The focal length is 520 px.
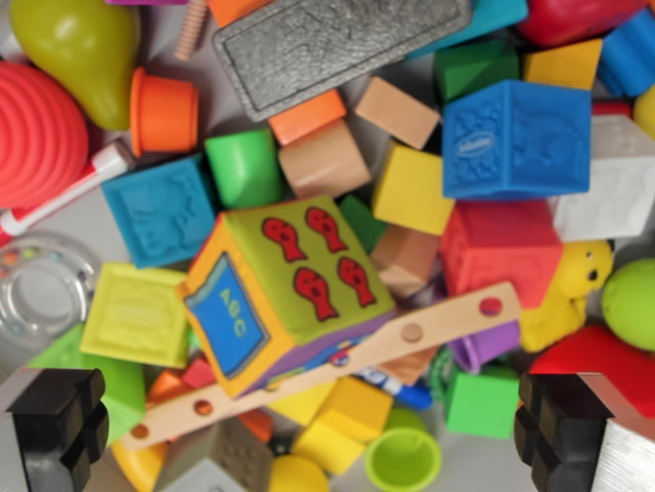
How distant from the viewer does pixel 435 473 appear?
1.254ft

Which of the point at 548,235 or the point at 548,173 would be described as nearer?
the point at 548,173

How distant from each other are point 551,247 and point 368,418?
0.172 m

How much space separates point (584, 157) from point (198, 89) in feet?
0.720

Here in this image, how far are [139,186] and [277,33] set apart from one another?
115 millimetres

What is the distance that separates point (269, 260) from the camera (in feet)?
0.813

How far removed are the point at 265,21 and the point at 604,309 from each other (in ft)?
0.929

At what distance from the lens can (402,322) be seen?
0.320 m

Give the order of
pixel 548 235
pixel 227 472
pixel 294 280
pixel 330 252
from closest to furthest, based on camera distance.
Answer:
pixel 294 280 → pixel 330 252 → pixel 548 235 → pixel 227 472

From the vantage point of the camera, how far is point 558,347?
1.148 ft

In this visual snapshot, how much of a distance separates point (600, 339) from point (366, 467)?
7.38 inches

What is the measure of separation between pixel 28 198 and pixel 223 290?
12.9 centimetres

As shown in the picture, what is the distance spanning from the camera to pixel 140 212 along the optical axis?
0.992 ft

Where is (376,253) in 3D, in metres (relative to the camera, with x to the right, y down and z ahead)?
(0.028, 0.004, 0.340)

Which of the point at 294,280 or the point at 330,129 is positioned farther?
the point at 330,129

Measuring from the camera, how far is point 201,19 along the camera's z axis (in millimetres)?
307

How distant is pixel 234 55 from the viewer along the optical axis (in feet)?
0.919

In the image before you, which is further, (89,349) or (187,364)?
(187,364)

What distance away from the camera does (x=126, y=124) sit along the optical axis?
1.033 feet

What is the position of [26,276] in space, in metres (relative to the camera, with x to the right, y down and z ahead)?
(-0.212, 0.019, 0.359)

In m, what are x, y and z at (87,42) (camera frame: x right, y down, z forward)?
(-0.129, -0.108, 0.274)

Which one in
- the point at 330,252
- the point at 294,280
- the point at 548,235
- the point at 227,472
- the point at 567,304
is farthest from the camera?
the point at 567,304

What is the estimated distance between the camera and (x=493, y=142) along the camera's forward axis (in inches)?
10.34
